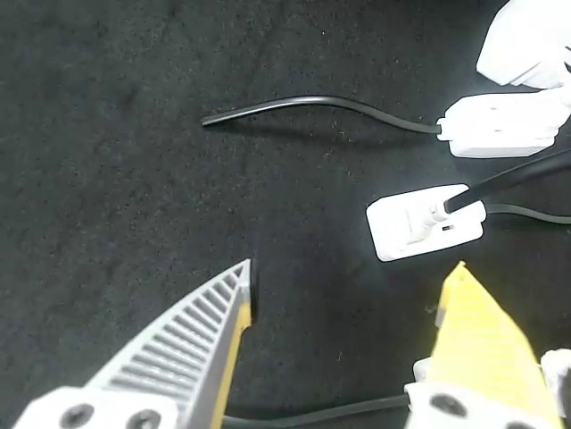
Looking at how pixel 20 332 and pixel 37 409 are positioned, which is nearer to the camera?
pixel 37 409

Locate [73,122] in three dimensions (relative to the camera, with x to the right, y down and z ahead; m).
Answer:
(-0.098, -0.042, 0.198)

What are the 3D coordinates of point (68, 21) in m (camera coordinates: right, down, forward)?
(-0.105, -0.095, 0.206)

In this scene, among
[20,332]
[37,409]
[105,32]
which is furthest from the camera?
[105,32]

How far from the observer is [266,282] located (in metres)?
0.195

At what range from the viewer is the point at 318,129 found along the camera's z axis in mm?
212

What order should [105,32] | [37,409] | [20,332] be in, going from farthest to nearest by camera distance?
1. [105,32]
2. [20,332]
3. [37,409]

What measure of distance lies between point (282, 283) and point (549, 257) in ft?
0.471

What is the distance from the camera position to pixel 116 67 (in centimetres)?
20.5

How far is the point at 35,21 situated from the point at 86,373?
173 mm

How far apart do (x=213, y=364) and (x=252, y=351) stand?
0.104m

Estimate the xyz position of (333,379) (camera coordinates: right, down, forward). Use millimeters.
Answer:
(27, 80, 191)

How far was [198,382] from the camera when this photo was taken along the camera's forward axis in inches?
3.23

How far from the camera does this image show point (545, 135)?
20.6 centimetres

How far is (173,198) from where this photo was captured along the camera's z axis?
19.7 centimetres

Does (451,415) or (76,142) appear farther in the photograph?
(76,142)

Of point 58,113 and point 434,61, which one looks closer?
point 58,113

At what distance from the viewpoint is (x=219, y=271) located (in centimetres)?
19.3

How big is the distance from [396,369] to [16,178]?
201mm

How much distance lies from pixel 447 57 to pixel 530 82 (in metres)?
0.045

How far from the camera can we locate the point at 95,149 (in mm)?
197

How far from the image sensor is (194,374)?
84mm

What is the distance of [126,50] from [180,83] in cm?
3.2
